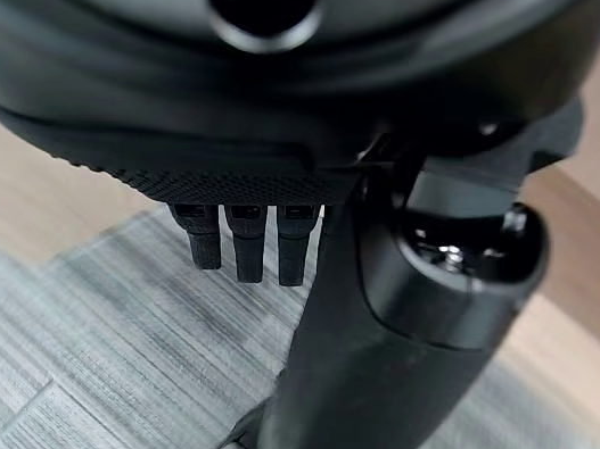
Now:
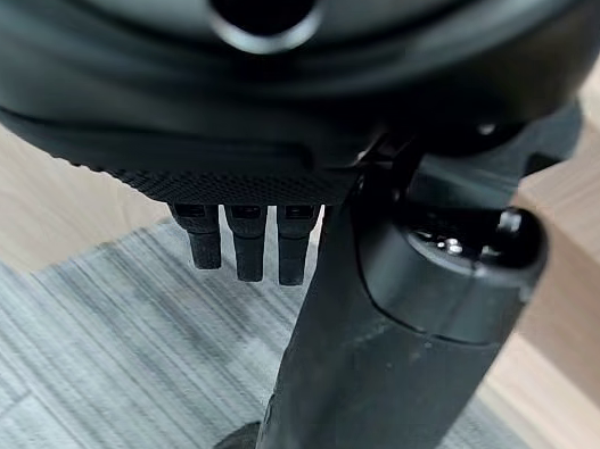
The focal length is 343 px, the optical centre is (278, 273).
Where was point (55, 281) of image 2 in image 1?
[64, 270]
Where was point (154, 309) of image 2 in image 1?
[166, 292]
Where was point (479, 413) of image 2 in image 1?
[500, 373]
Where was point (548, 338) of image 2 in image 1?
[570, 294]
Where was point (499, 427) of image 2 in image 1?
[521, 388]
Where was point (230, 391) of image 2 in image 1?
[248, 368]
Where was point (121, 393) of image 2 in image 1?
[141, 377]
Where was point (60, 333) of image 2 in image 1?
[76, 322]
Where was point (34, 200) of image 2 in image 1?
[34, 189]
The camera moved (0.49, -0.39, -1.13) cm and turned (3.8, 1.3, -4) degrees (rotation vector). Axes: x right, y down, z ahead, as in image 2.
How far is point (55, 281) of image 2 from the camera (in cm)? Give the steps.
Same point in image 1: (64, 270)
Lens distortion: small
Corrected for the turn = (64, 270) rotated by (-3.8, -1.3, 4) degrees = (53, 277)
Parallax in y = 277 - 281 = -4 px, too small to triangulate
Depth by eye ≈ 55.3 cm
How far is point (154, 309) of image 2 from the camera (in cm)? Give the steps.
Same point in image 1: (166, 292)
Lens distortion: small
Corrected for the turn = (166, 292) rotated by (-3.8, -1.3, 4) degrees = (155, 307)
Parallax in y = 307 - 309 = -2 px, too small to triangulate
Depth by eye ≈ 55.2 cm
